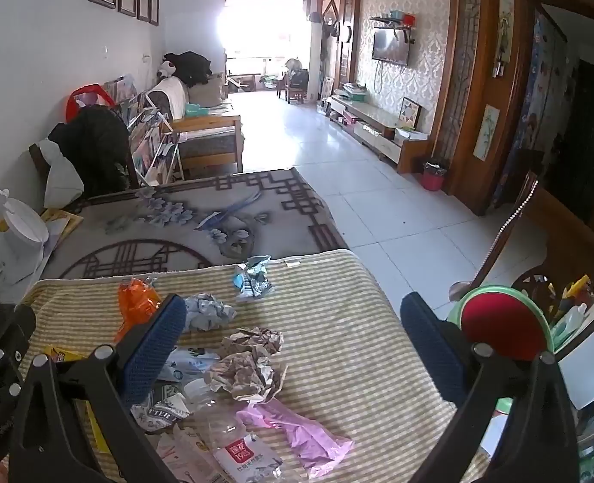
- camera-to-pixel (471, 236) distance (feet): 5.8
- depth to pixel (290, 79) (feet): 13.9
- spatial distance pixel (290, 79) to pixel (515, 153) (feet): 13.2
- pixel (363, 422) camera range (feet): 0.9
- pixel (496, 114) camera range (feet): 4.9
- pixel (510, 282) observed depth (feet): 4.6
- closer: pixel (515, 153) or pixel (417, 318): pixel (417, 318)
